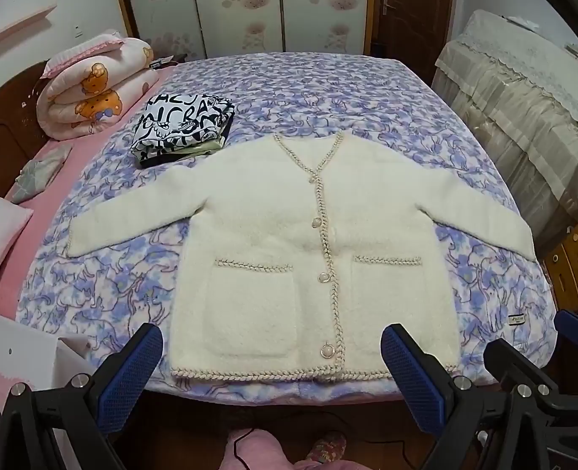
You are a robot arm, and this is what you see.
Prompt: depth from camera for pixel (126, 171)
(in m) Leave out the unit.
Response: 0.686

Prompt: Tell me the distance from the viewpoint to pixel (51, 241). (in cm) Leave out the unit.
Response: 52.7

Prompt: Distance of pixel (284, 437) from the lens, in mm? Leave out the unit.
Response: 733

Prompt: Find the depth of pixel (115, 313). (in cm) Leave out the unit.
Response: 42.6

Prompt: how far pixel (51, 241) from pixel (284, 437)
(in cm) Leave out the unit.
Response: 101.8

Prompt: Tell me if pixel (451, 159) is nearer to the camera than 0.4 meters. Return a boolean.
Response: False

